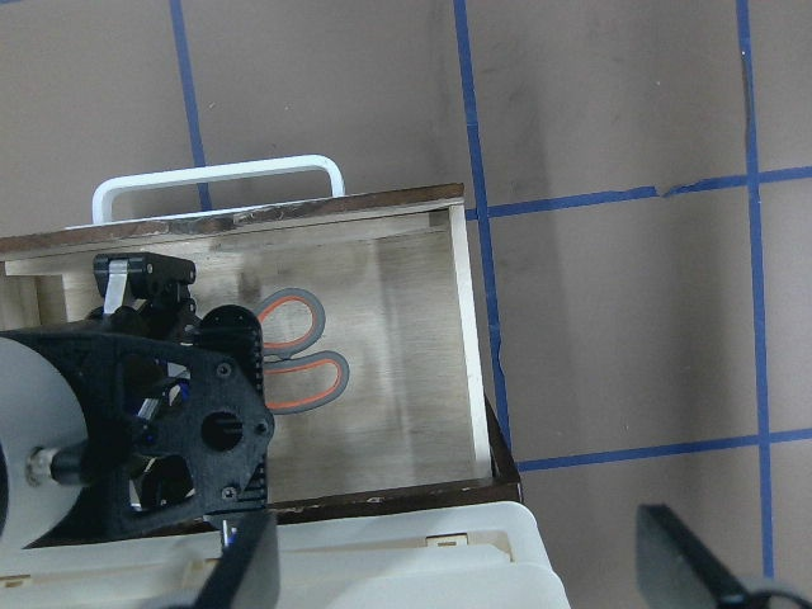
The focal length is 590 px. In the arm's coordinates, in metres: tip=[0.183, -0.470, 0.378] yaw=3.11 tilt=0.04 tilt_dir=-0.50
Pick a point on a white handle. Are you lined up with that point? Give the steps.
White handle: at (114, 187)
Going straight down, the gripper lands at: (438, 358)
Gap right in the picture ≈ -0.216 m
Gap up in the picture ≈ 0.122 m
Picture right, in the arm's axes = (cos(yaw), sin(yaw)) = (cos(3.11), sin(3.11)) = (-1.000, 0.032)
Picture up, in the arm's axes = (-sin(yaw), cos(yaw)) = (-0.032, -1.000)
Move = gap right · picture right + gap up · picture up = -0.216 · (-1.000, 0.032) + 0.122 · (-0.032, -1.000) = (0.212, -0.129) m
Goal = tip + move = (0.183, -0.470) + (0.212, -0.129) = (0.395, -0.599) m
Length of the move = √(0.212² + (-0.129)²) = 0.248 m
Lined up (within 0.02 m)? 0.248 ≥ 0.02, so no
